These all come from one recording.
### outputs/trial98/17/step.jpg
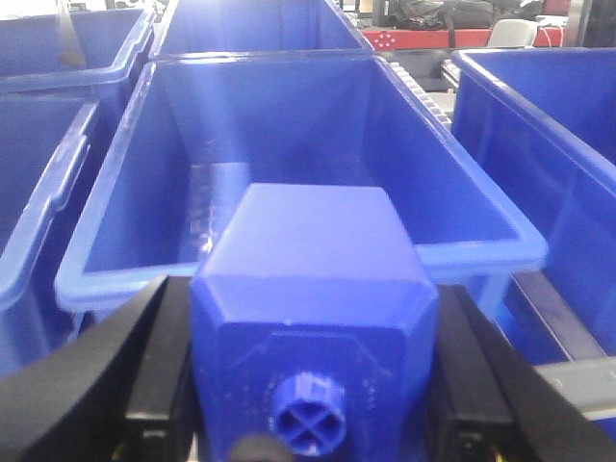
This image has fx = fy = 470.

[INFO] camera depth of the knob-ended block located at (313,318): 73 mm
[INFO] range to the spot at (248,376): 77 mm
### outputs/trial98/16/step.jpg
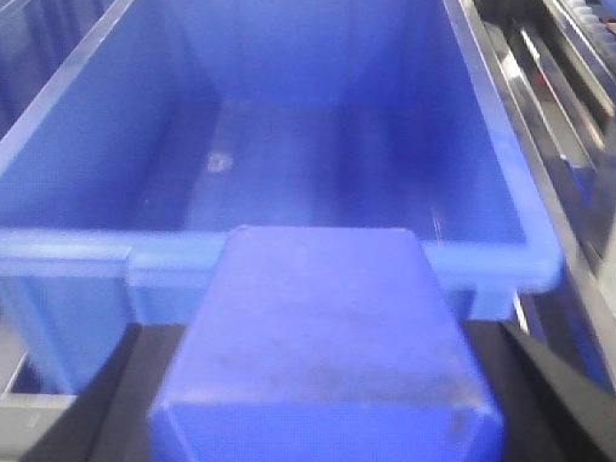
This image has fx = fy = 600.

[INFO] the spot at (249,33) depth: 716 mm
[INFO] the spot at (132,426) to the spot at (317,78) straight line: 688 mm
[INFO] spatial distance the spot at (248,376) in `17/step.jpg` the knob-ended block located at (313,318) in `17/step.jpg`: 15 mm
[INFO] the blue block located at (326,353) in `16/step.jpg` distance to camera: 78 mm
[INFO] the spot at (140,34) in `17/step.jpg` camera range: 680 mm
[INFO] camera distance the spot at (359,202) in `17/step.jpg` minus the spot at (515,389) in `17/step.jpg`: 34 mm
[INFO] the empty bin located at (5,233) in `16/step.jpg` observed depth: 349 mm
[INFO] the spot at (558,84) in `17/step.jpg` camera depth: 730 mm
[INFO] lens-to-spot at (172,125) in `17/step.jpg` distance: 671 mm
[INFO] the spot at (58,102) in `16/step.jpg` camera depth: 445 mm
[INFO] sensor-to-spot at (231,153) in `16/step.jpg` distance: 676 mm
